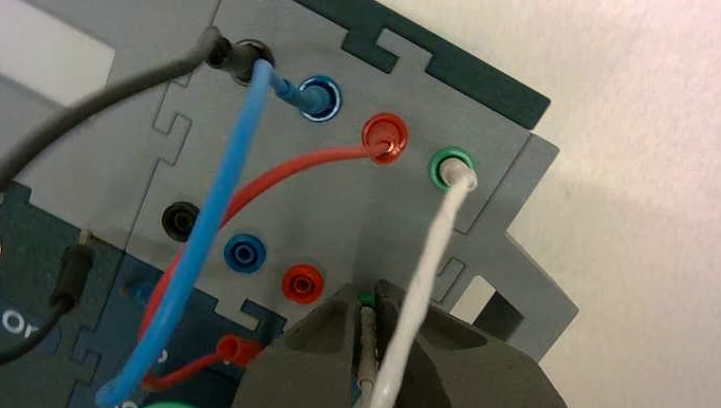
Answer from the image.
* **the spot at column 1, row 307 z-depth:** 16 centimetres
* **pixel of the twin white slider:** no twin white slider in view
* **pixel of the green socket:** column 453, row 168
